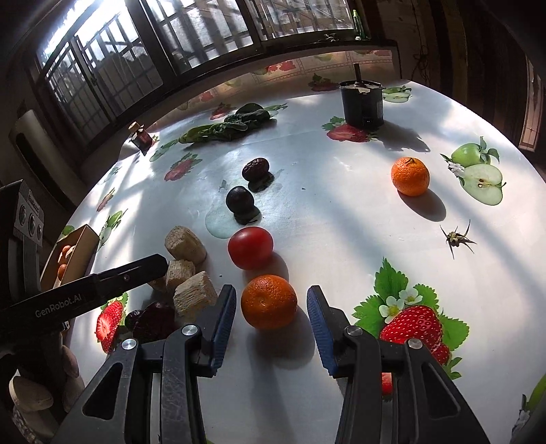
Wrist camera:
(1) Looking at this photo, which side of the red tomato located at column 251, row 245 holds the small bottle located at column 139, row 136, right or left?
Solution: left
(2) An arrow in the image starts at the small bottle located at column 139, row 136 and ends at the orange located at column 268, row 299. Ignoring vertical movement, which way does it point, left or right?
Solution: right
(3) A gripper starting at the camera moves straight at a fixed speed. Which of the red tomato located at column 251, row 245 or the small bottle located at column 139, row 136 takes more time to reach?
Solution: the small bottle
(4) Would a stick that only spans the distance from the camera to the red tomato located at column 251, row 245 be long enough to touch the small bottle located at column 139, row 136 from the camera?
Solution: no
